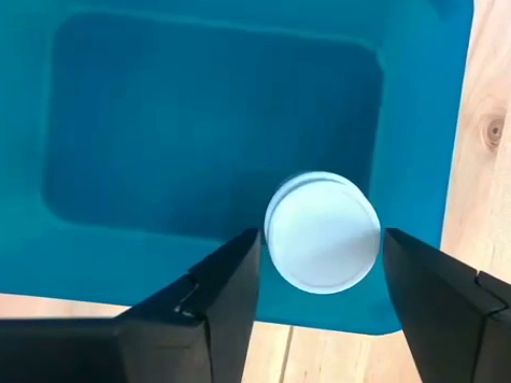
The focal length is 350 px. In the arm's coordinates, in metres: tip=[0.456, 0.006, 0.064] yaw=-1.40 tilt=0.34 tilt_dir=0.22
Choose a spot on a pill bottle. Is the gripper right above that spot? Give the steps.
Pill bottle: at (322, 232)
Where the gripper would land: (330, 246)
Offset right in the picture ≈ -0.003 m
Offset up in the picture ≈ 0.005 m
Picture right, in the arm's axes = (cos(yaw), sin(yaw)) = (cos(-1.40), sin(-1.40)) = (0.170, -0.985)
Picture up, in the arm's axes = (-sin(yaw), cos(yaw)) = (0.985, 0.170)
Move = offset right × picture right + offset up × picture up = -0.003 × (0.170, -0.985) + 0.005 × (0.985, 0.170) = (0.004, 0.004) m
Goal = tip + move = (0.456, 0.006) + (0.004, 0.004) = (0.460, 0.010) m
Length of the move = √(0.004² + 0.004²) = 0.006 m
Lined up (within 0.02 m)? 0.006 < 0.02, so yes
